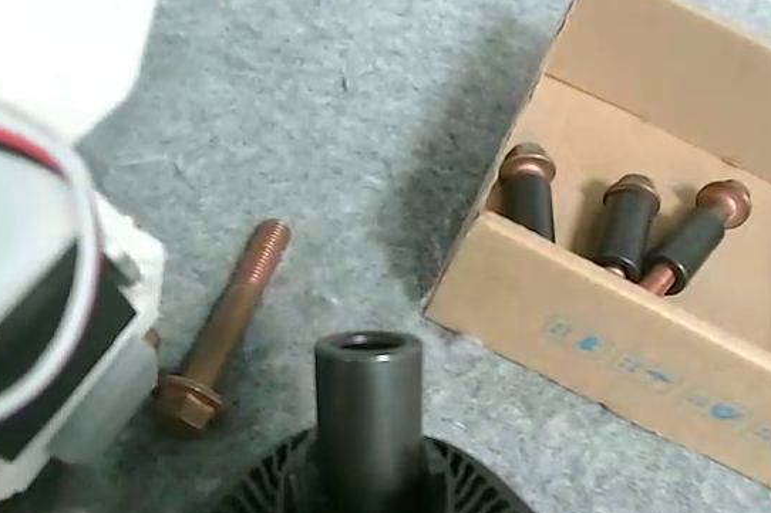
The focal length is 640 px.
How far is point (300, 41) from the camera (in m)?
0.250
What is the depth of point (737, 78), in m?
0.253
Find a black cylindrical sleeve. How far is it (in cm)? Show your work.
Position in the image: (369, 392)
Endpoints: (313, 443), (421, 438)
Span in the image = √((421 − 313)² + (443 − 438)²) = 108 px
True span ≈ 2.0 cm
Distance = focal length × true span / span in the image = 640 × 2.0 / 108 = 11.9 cm
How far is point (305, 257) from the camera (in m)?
0.201
